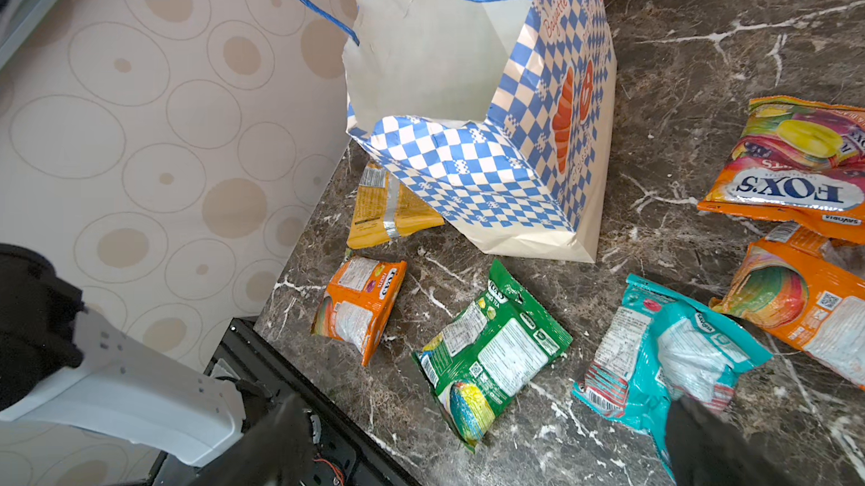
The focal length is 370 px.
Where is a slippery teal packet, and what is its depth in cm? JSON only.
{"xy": [673, 348], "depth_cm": 33.8}
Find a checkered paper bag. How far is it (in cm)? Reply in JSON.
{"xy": [495, 142], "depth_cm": 24.5}
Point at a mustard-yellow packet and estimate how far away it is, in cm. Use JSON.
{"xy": [391, 214], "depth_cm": 53.9}
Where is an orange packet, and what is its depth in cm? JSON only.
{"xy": [365, 283], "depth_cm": 54.1}
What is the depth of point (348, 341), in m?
0.526
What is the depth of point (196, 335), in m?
0.668
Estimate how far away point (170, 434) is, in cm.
35.9
